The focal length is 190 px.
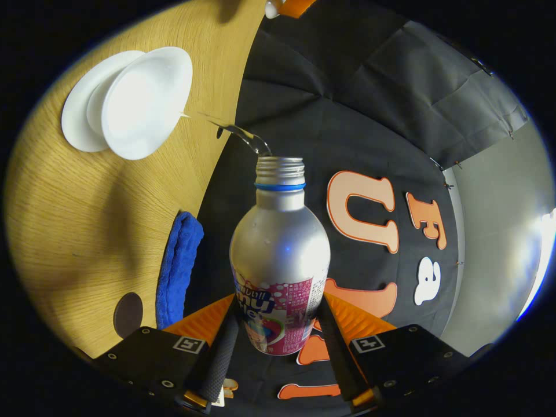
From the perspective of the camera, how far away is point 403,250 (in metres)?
0.56

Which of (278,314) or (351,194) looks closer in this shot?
(278,314)

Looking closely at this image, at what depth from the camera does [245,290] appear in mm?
97

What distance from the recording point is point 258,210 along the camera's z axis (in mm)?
99

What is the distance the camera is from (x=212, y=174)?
1.857 ft

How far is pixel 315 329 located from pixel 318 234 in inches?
19.65

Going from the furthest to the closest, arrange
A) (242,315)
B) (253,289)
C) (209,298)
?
(209,298) → (242,315) → (253,289)

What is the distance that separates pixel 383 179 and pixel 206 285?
747 millimetres

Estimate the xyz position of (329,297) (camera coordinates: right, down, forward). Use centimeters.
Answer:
(3.9, 7.5, 12.1)

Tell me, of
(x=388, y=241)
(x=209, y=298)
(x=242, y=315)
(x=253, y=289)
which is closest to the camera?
(x=253, y=289)

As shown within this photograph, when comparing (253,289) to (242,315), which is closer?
(253,289)

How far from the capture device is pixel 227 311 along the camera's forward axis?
0.10 metres

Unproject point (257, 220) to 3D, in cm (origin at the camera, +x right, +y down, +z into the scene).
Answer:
(-1.1, 0.7, 9.5)

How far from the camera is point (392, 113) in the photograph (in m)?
0.65

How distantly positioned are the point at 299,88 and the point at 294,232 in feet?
2.52

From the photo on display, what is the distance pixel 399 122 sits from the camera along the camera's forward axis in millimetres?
687

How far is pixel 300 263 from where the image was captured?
0.09 meters

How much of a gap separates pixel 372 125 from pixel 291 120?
37.7 centimetres

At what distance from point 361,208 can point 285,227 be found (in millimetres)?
567

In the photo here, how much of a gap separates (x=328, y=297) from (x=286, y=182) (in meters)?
0.10

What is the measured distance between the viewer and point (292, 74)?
533 mm

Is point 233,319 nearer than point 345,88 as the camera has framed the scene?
Yes

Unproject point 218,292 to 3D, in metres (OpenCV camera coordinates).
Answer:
(-0.159, 0.251, 0.430)
